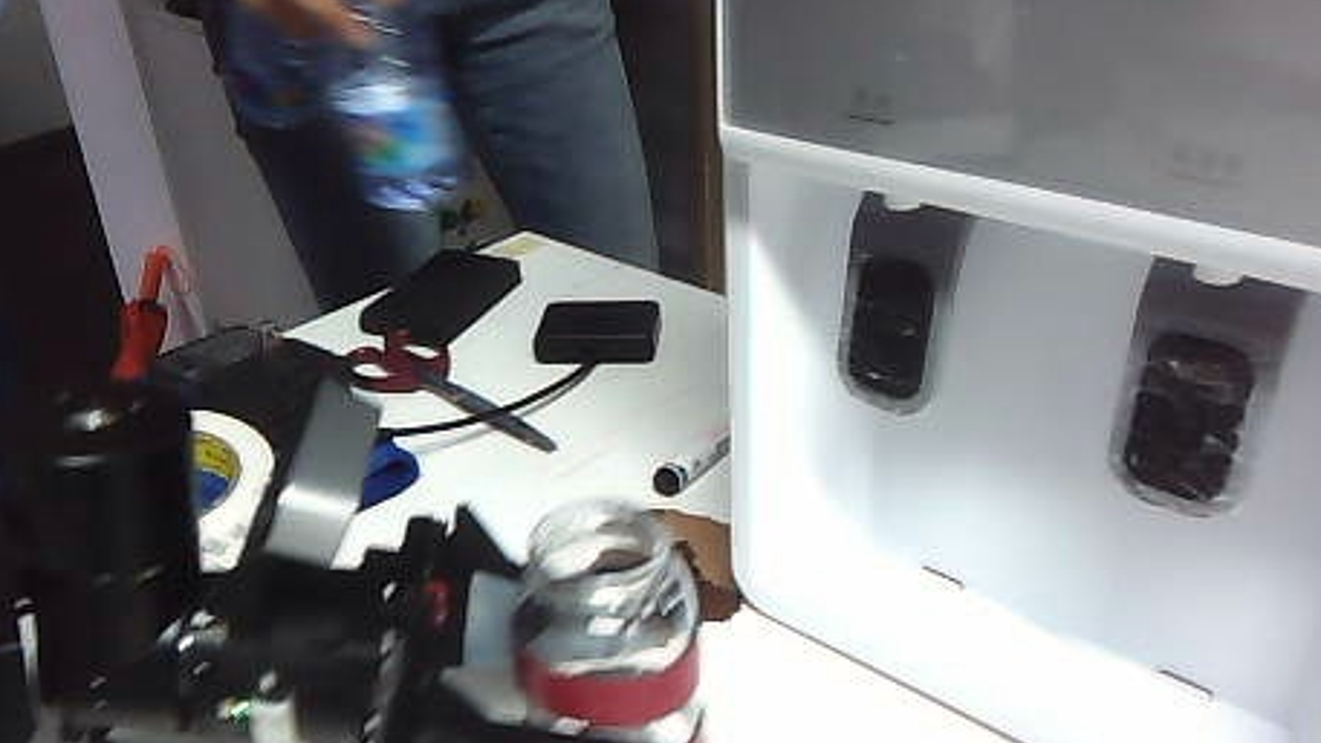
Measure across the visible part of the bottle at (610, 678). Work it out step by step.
Actual size: about 5.5 cm
Edge pixels: (520, 682), (693, 675)
Size in the image = sqrt((693 - 520)^2 + (682 - 675)^2) = 173 px
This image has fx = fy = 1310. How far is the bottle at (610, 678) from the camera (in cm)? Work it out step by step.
Distance from the camera = focal length * actual size / size in the image = 1310 * 5.5 / 173 = 41.6 cm
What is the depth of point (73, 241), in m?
2.806
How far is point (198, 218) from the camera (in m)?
2.061
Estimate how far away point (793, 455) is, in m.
0.548
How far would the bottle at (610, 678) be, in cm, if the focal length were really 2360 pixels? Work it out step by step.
Distance from the camera = focal length * actual size / size in the image = 2360 * 5.5 / 173 = 75.0 cm
